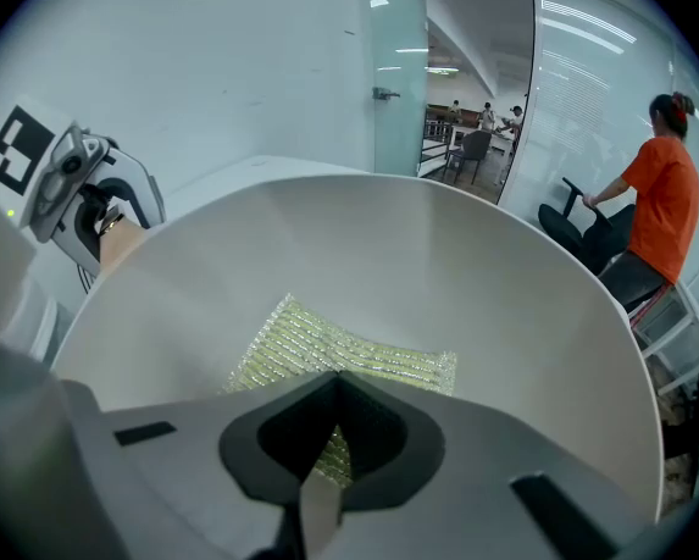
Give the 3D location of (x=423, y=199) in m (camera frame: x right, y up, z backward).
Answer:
(0.048, 0.052, -0.109)

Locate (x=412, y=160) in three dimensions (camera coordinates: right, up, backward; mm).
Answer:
(626, 1167, -1571)

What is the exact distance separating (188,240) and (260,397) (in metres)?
0.12

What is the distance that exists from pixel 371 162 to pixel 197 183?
3.855 ft

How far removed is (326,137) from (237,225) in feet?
3.59

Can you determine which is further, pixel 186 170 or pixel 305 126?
pixel 305 126

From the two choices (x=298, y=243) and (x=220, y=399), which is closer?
(x=220, y=399)

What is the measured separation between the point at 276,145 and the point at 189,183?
435mm

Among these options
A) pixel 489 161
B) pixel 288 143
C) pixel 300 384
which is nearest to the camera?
pixel 300 384

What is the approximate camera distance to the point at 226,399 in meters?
0.06

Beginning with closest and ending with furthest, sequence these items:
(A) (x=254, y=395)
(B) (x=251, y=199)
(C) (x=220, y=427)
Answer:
(C) (x=220, y=427) → (A) (x=254, y=395) → (B) (x=251, y=199)

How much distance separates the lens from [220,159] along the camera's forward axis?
58.8 centimetres

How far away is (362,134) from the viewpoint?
1067 millimetres

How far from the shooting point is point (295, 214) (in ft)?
0.44

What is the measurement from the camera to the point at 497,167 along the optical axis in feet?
7.60

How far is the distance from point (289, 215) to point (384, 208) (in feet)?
0.24

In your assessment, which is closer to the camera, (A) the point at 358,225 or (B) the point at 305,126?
(A) the point at 358,225

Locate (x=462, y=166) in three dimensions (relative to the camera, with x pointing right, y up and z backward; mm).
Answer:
(1894, 1883, -2511)

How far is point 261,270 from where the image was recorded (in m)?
0.15

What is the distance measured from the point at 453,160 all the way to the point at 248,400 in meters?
3.62

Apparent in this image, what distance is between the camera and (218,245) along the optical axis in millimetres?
125

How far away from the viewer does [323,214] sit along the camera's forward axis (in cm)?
13.1

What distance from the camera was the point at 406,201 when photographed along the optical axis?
11.3 cm
